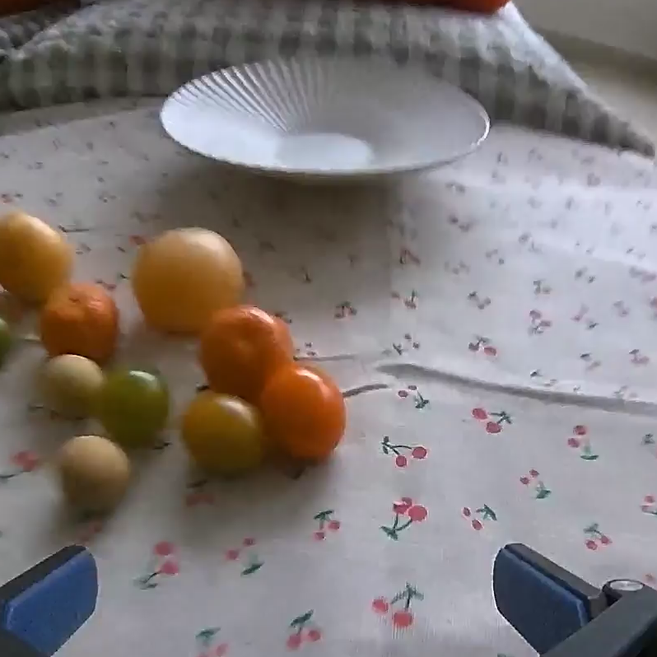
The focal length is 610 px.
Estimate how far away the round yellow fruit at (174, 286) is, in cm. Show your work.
Real size: about 5.0 cm
Edge pixels: (140, 308), (234, 250)
Size in pixels = sqrt((234 - 140)^2 + (308 - 250)^2) = 110 px
Depth = focal length * real size / size in pixels = 610 * 5.0 / 110 = 27.7 cm
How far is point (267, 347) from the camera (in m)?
0.24
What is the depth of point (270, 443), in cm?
23.0
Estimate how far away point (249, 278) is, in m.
0.31
